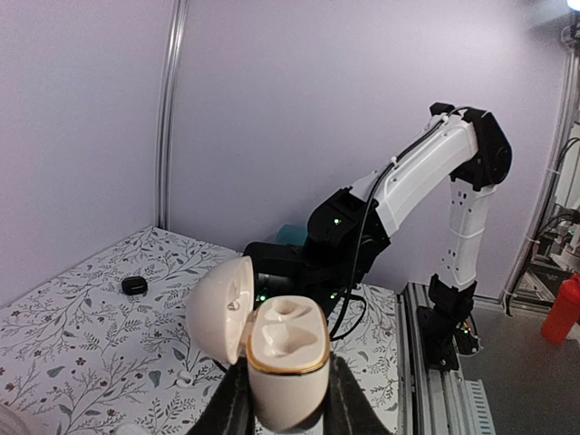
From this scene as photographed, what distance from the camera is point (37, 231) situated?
1.560 feet

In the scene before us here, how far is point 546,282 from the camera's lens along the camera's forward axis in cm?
83.5

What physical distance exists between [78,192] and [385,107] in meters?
0.714

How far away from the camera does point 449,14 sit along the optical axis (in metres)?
0.543

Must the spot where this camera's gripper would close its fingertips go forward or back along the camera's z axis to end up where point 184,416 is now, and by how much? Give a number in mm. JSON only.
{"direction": "forward", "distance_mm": 236}

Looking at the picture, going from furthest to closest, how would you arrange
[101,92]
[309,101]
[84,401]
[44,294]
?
[309,101]
[101,92]
[44,294]
[84,401]

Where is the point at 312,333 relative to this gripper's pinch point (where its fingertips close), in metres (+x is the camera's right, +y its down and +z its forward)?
(0.006, -0.020, -0.015)

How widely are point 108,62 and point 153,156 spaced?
1.036ft

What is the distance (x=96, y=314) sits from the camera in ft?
1.545

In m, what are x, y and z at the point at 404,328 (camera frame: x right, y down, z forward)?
(0.242, 0.237, 0.577)

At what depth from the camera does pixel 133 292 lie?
1.795 ft

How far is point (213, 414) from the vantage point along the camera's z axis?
0.203 feet

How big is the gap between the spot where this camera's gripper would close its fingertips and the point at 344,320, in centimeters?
53.2

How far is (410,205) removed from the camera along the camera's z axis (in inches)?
12.99

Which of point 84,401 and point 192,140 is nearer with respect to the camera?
point 84,401

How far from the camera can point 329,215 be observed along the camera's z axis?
0.334 metres

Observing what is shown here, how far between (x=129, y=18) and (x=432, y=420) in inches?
38.54

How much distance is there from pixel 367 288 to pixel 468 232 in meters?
0.336

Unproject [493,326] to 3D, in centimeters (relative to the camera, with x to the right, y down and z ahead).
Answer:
(48.8, 26.8, 58.7)

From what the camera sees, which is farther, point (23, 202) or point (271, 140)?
point (271, 140)

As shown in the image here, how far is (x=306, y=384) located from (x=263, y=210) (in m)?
0.749

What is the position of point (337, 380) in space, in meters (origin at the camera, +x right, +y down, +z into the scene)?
(0.014, 0.046, 0.076)

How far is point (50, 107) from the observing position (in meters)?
0.443

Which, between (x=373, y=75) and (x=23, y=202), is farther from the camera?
(x=373, y=75)

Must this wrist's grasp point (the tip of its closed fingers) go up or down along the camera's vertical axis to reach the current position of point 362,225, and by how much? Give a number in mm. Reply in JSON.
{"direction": "up", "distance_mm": 40}

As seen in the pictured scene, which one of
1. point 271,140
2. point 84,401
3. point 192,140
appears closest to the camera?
point 84,401

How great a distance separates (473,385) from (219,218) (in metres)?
0.737
